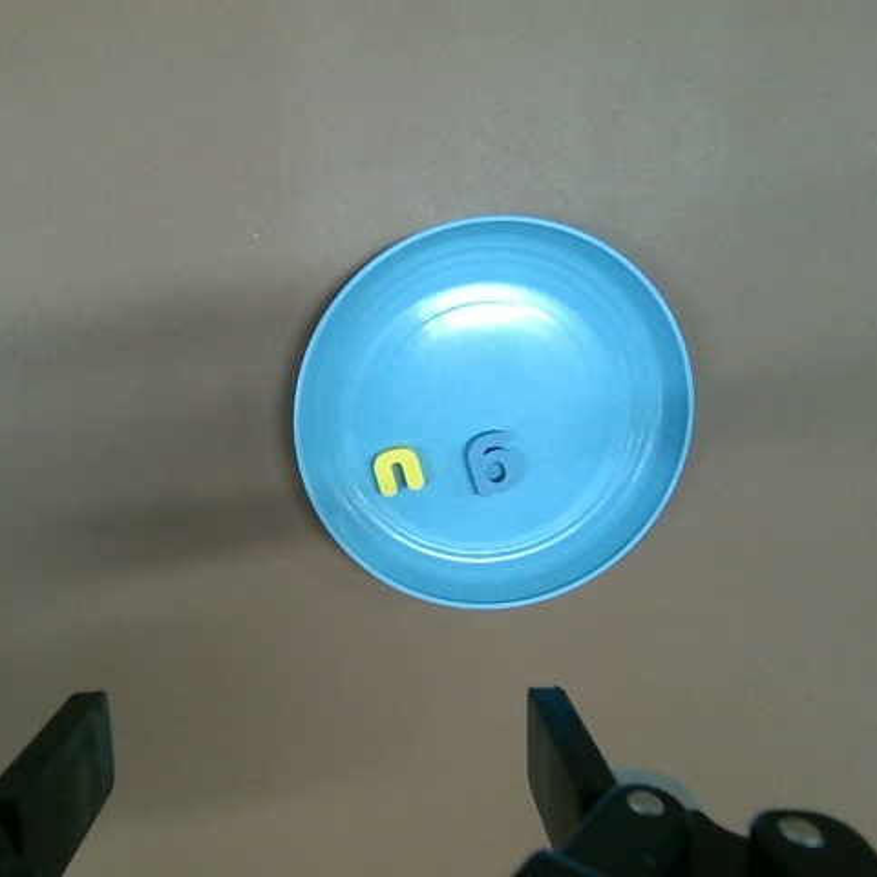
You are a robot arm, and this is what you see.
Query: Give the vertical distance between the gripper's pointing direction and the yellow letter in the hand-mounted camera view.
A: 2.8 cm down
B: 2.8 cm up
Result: B: 2.8 cm up
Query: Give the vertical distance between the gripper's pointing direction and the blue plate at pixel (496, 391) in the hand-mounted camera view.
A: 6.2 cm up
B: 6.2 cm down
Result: A: 6.2 cm up
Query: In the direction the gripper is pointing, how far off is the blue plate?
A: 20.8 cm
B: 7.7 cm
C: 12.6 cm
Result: A: 20.8 cm
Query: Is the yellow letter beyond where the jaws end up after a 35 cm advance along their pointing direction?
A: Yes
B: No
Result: B: No
